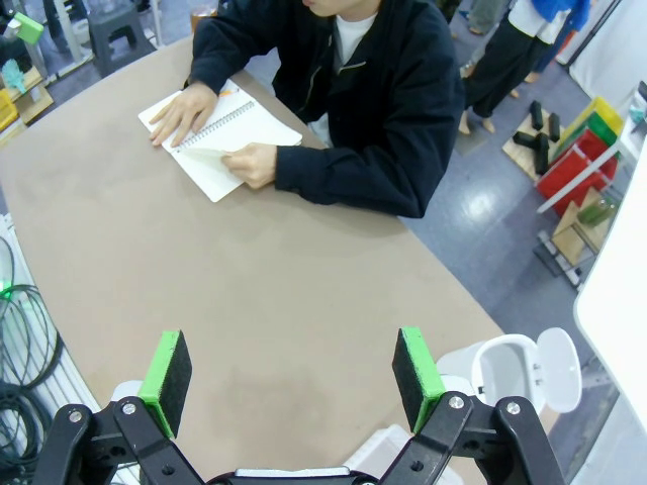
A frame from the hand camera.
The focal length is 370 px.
Compute the norm of the vector from point (501, 311) to point (147, 206). Measure in metres. Leave out the unit.
Answer:
1.59
How far away does point (376, 301) sit from the point where this was shot? Measure in metres. Leave out the unit.
Answer:
0.59
How far is point (37, 109) from where the picture was taken? Measure in metres. Leave out the unit.
Answer:
1.44
Please determine whether point (147, 206) is closer to the camera than point (586, 36). (Y/N)
Answer:
Y
Could you estimate how far point (541, 134) is from the camera? Measure in metres. Leave out the unit.
Answer:
1.99
Is point (565, 101) farther from the camera than point (501, 311), or is it the other way around?
Answer:
point (565, 101)
